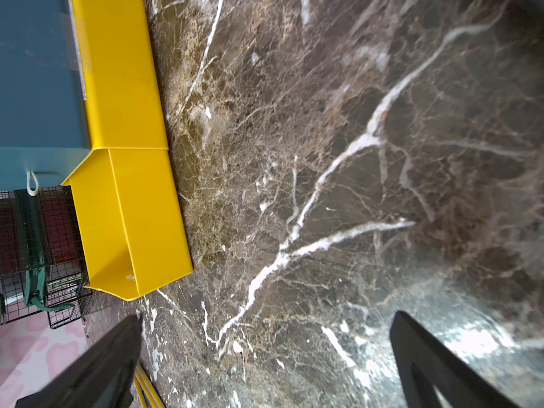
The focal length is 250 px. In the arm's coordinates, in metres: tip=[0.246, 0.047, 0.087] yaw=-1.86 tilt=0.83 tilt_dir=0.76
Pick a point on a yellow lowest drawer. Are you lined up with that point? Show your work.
Yellow lowest drawer: pixel (125, 198)
Spot straight below the gripper: (349, 268)
Gap right in the image: about -0.190 m
Gap up in the image: about 0.029 m
Image right, in the arm's axes = (cos(yaw), sin(yaw)) = (cos(-1.86), sin(-1.86)) = (-0.285, -0.958)
Image up, in the arm's axes = (-sin(yaw), cos(yaw)) = (0.958, -0.285)
Move = gap right * image right + gap up * image up = -0.190 * (-0.285, -0.958) + 0.029 * (0.958, -0.285) = (0.082, 0.174) m
Goal = tip + move = (0.246, 0.047) + (0.082, 0.174) = (0.328, 0.221) m
Length of the move = sqrt(0.082^2 + 0.174^2) = 0.192 m
Lined up (within 0.02 m)? 0.192 >= 0.02, so no
